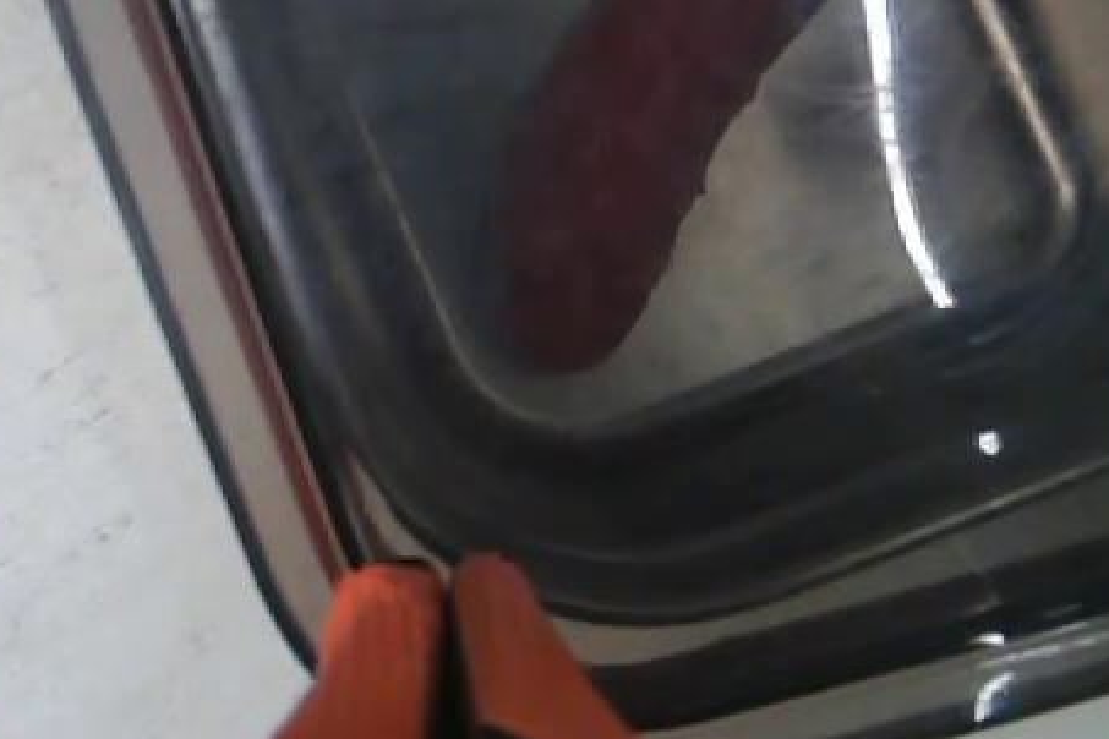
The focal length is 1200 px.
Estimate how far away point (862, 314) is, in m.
0.193
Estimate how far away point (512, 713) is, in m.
0.086
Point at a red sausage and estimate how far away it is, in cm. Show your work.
Location: (676, 37)
Opposite edges: (576, 25), (733, 120)
Apparent span = √((733 - 576)² + (120 - 25)²) = 184 px
True span ≈ 2.8 cm
Distance = focal length · true span / apparent span = 1200 · 2.8 / 184 = 18.3 cm
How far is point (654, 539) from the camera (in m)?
0.192
